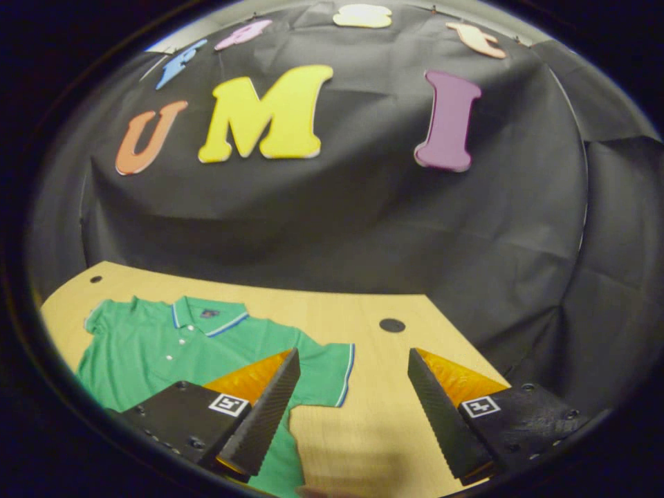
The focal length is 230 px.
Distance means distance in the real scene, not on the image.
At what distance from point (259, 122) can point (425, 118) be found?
15.30 inches

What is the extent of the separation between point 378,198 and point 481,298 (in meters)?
0.387

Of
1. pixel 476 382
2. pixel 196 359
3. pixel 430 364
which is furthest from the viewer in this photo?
pixel 196 359

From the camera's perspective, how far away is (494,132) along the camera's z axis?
0.357m

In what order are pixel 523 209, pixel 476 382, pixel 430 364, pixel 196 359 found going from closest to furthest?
pixel 476 382 → pixel 430 364 → pixel 196 359 → pixel 523 209

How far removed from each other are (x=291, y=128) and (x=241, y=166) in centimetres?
15.4

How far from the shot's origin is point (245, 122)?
0.432m

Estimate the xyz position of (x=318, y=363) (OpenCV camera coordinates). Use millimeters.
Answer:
(-25, 197, 295)

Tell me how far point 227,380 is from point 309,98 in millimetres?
575

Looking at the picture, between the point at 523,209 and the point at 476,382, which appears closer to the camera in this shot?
the point at 476,382

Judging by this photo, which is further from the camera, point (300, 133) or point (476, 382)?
point (300, 133)

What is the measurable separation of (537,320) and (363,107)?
0.781 metres

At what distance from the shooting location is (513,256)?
1.330 feet

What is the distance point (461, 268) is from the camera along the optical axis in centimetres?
47.6

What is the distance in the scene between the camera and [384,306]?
483mm

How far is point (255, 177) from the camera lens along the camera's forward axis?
47.0 centimetres

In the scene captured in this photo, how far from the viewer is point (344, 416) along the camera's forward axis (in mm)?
199

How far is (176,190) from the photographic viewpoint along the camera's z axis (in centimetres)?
48.3

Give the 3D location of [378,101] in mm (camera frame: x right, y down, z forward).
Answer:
(92, -383, 386)

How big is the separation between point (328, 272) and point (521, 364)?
2.399 ft

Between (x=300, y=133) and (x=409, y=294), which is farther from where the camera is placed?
(x=409, y=294)

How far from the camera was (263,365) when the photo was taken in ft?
0.391

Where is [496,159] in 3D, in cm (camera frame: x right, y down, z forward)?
(38.6, -25.4, 38.0)
